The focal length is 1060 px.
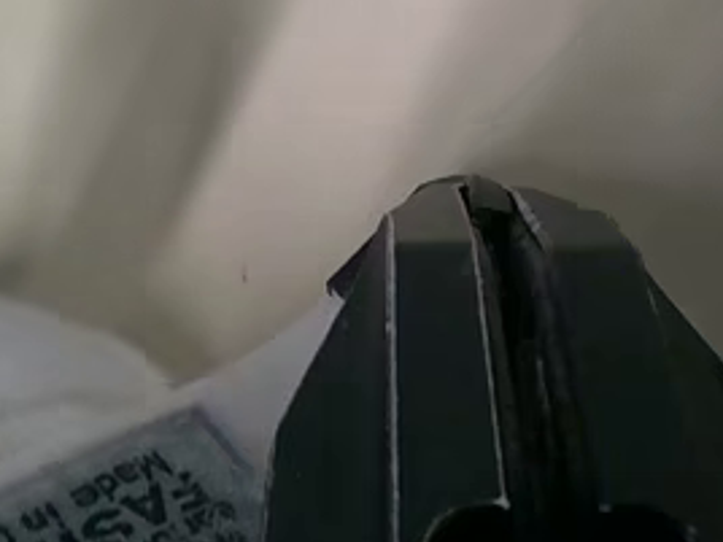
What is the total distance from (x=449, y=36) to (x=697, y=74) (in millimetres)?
31

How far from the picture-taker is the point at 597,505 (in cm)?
6.1

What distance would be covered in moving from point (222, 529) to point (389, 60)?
0.200ft

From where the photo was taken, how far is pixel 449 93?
11.8cm

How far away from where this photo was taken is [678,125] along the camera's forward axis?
10.1cm

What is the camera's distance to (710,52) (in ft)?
0.329

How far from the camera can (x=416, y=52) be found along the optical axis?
0.122 meters

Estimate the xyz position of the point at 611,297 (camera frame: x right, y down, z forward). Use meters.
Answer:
(0.017, 0.002, 0.073)

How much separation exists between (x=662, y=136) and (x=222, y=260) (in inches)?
2.34

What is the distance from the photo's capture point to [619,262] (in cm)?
7.6

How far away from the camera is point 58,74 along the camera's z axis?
0.552 ft

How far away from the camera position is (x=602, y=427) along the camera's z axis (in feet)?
0.209

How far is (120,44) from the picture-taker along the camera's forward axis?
16.0 cm

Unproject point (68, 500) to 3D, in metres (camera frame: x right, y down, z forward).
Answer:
(-0.023, 0.018, 0.086)

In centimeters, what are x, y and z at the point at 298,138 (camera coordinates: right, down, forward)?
(-0.8, -1.7, 13.1)

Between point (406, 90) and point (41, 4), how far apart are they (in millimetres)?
83
